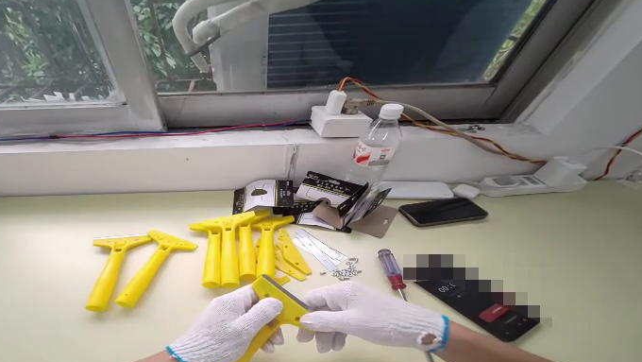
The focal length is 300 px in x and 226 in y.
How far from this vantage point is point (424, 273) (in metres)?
0.502

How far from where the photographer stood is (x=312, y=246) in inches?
20.25

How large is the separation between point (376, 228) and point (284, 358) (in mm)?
344

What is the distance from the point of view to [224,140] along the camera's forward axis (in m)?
0.584

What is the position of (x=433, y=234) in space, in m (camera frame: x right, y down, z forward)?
(0.201, 0.133, 0.604)

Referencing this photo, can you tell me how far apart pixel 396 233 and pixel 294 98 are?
0.394 m

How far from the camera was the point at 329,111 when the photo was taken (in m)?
0.617

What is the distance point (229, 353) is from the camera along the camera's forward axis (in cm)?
24.1

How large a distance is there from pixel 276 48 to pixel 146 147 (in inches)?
39.24

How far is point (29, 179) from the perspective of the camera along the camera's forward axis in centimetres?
51.7

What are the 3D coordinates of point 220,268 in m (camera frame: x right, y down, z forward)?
(-0.148, 0.171, 0.413)

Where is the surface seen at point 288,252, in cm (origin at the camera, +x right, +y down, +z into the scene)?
(-5.1, 15.5, 48.9)

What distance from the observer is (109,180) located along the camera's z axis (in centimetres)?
55.9

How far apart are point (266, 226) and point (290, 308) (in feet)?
0.817

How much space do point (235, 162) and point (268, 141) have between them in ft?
0.255

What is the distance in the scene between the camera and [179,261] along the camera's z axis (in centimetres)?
44.2

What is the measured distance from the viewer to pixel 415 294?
0.447 metres

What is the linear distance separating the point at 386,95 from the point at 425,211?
0.322 metres
